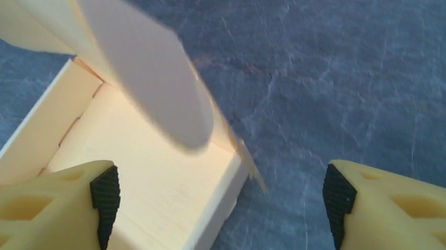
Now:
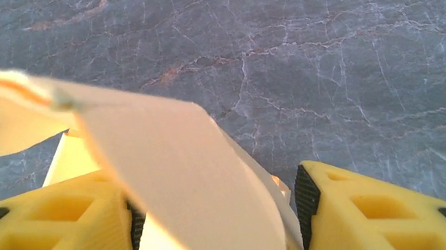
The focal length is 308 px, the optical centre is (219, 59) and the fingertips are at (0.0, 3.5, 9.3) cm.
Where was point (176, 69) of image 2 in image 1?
[207, 59]
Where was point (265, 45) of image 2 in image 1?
[301, 72]
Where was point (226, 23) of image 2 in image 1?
[273, 35]
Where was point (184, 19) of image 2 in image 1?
[235, 15]
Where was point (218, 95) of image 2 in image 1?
[235, 101]
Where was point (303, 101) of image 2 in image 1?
[314, 144]
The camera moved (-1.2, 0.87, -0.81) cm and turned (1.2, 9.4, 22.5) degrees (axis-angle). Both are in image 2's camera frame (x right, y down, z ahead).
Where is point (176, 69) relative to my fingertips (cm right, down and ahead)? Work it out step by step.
In image 1: (207, 59)
Lens distortion: small
Corrected for the turn = (207, 59) rotated by (-1.2, -9.4, -22.5) degrees = (159, 80)
Parallax in x = 159 - 176 = -17 px
Pixels from centre = 159 - 219 = -60 px
Depth = (focal length * move right - pixels from centre * move ahead) / parallax = (308 * (-1.2) - (-60) * (-0.81)) / (-17) = (-369.6 - 48.6) / (-17) = -418.2 / (-17) = 24.6 cm
Right of the camera = (x - centre x) * depth / focal length = (176 - 219) * 24.6 / 308 = -3.4 cm
Down from the camera = (y - centre y) * depth / focal length = (69 - 59) * 24.6 / 308 = 0.8 cm
Offset = (right, down, depth) - fingertips = (-3.4, 0.8, 24.6) - (0.0, 3.5, 9.3) = (-3.4, -2.7, 15.3) cm
Between the fingers? no
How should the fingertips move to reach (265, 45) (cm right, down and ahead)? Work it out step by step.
In image 1: (301, 72)
Lens distortion: small
Corrected for the turn = (301, 72) rotated by (-1.2, -9.4, -22.5) degrees = (250, 56)
Parallax in x = 250 - 265 = -15 px
Pixels from centre = 250 - 219 = 31 px
Depth = (focal length * move right - pixels from centre * move ahead) / parallax = (308 * (-1.2) - 31 * (-0.81)) / (-15) = (-369.6 - (-25.11)) / (-15) = -344.49 / (-15) = 23.0 cm
Right of the camera = (x - centre x) * depth / focal length = (265 - 219) * 23.0 / 308 = 3.4 cm
Down from the camera = (y - centre y) * depth / focal length = (45 - 59) * 23.0 / 308 = -1.0 cm
Offset = (right, down, depth) - fingertips = (3.4, -1.0, 23.0) - (0.0, 3.5, 9.3) = (3.4, -4.5, 13.7) cm
Between the fingers? no
